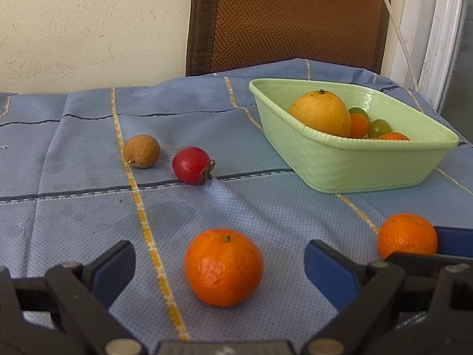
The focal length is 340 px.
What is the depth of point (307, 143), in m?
0.240
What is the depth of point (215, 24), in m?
0.454
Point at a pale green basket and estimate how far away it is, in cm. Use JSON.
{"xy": [331, 164], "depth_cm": 23.9}
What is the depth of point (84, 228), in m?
0.199
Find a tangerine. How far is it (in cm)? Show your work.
Location: (222, 264)
Opposite edges: (184, 267), (262, 267)
Span in the image = 262 - 184 = 78 px
Real span ≈ 3.7 cm
Depth = focal length × real span / span in the image = 340 × 3.7 / 78 = 16.1 cm
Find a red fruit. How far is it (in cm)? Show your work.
Location: (191, 162)
Opposite edges: (173, 158), (210, 171)
Span in the image = √((210 - 173)² + (171 - 158)²) = 39 px
Real span ≈ 2.9 cm
Depth = focal length × real span / span in the image = 340 × 2.9 / 39 = 25.3 cm
